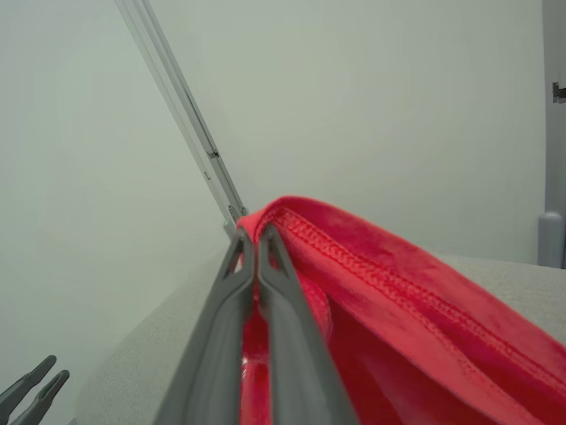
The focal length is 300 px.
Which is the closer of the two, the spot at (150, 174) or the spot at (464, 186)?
The spot at (464, 186).
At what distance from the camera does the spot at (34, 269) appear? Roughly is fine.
68 centimetres.
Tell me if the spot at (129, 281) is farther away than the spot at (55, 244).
Yes.
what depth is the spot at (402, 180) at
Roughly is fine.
80 centimetres.
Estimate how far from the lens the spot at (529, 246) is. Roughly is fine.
71 centimetres.
